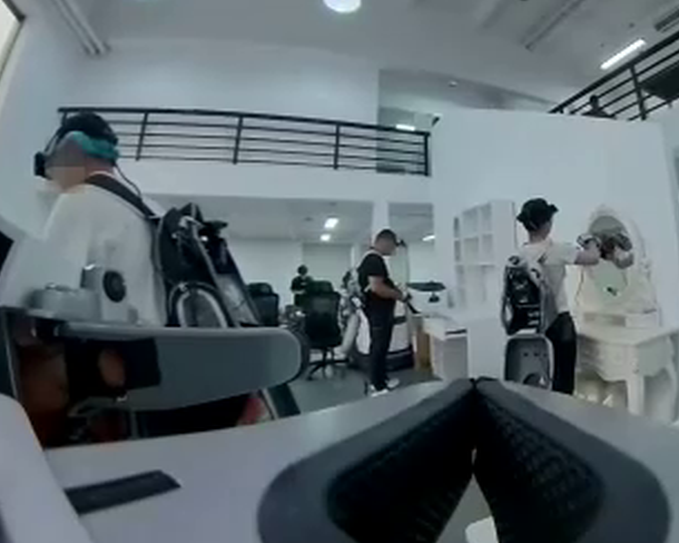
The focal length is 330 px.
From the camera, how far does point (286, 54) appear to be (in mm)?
5011

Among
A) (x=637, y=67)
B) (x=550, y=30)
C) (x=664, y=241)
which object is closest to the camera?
(x=664, y=241)

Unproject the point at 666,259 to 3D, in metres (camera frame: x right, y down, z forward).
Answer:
(1.852, 0.009, 1.332)

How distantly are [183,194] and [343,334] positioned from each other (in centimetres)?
288.5

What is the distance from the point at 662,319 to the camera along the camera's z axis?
4.571 ft

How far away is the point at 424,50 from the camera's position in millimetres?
4998

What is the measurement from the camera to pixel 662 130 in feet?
4.086

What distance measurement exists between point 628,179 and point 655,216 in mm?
334

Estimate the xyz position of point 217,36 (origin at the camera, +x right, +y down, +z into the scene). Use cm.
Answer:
(-223.4, -353.6, 485.0)

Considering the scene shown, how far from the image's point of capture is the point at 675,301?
129.4 cm

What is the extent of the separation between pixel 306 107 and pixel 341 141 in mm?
795

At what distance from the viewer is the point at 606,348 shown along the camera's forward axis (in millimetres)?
1464

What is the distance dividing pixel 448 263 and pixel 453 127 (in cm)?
186.4

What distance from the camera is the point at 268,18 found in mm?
4866

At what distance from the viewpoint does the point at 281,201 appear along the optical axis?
192.95 inches

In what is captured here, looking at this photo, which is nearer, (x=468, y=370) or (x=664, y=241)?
(x=664, y=241)

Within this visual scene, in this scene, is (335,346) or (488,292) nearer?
(488,292)

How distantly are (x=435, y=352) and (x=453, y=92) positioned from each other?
16.042 feet

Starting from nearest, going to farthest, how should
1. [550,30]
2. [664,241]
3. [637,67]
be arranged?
[664,241] < [637,67] < [550,30]

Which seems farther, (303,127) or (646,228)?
(303,127)

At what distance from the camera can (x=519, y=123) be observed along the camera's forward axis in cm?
264.3

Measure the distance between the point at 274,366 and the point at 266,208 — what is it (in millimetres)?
5276

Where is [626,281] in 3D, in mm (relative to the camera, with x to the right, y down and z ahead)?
(1789, 141, 1628)
